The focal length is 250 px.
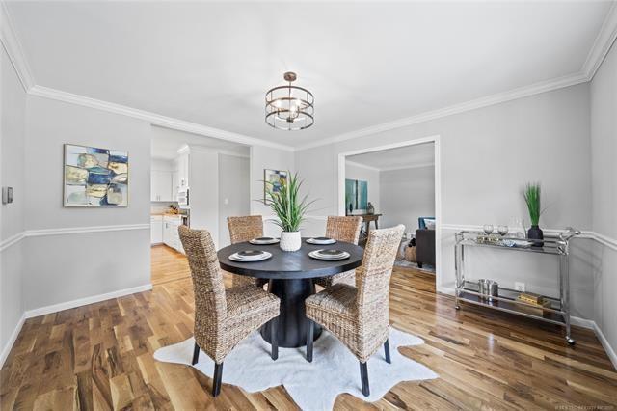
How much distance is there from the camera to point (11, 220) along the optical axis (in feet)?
6.84

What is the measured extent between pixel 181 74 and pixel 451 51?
2.41 m

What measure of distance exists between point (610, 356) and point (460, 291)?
1.09 metres

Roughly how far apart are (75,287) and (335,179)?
3883 mm

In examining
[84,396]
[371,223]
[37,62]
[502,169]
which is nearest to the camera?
[84,396]

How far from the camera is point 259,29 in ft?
5.75

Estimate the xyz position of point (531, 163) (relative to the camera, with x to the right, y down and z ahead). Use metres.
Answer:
(2.38, -0.45, 2.62)

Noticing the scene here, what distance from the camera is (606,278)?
2.01 meters

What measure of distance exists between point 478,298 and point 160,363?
3.04 metres

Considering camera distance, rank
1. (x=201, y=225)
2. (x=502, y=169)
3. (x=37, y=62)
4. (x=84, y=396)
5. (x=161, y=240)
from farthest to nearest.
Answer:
(x=161, y=240) → (x=201, y=225) → (x=502, y=169) → (x=37, y=62) → (x=84, y=396)

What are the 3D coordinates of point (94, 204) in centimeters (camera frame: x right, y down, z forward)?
(-252, -2, 290)

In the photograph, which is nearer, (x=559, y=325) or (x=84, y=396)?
(x=84, y=396)

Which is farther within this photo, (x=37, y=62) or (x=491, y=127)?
(x=491, y=127)

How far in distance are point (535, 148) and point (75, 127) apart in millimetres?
5082

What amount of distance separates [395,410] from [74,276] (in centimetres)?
347

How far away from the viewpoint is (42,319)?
2.48 meters

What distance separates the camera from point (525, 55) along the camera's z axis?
208 centimetres

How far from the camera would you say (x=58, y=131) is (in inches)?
106

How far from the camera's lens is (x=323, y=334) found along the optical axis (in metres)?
2.16

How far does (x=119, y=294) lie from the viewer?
3.06 metres

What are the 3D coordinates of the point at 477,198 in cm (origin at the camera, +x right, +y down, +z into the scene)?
(205, -9, 297)

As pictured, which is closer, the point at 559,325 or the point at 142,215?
the point at 559,325

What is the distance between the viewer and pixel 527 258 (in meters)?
2.65
